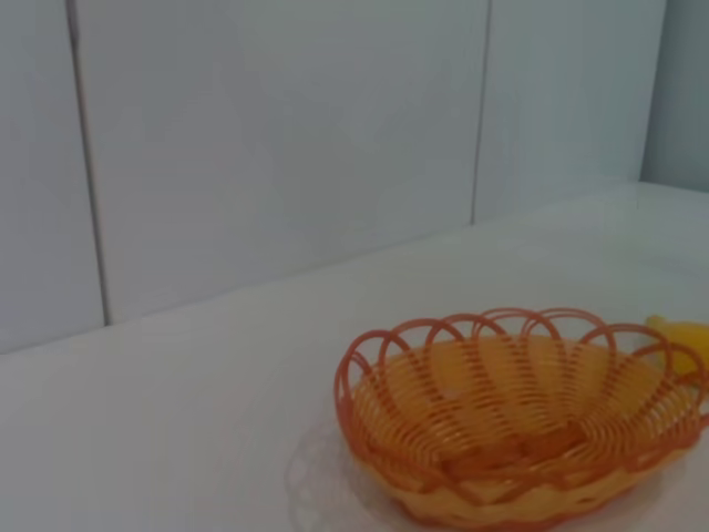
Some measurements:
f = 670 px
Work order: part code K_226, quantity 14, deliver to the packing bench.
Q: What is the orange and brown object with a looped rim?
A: It is an oval woven basket.
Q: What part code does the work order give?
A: Part code K_226
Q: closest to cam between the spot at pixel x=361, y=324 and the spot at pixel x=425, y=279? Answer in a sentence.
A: Looking at the spot at pixel x=361, y=324 and the spot at pixel x=425, y=279, the camera sits closer to the spot at pixel x=361, y=324.
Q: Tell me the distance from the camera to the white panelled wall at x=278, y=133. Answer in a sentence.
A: As far as I can tell, the white panelled wall at x=278, y=133 is 50.2 centimeters from the camera.
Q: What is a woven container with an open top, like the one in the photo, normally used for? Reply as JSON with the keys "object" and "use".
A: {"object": "basket", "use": "holding or serving items such as fruit or bread"}
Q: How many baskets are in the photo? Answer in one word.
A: One
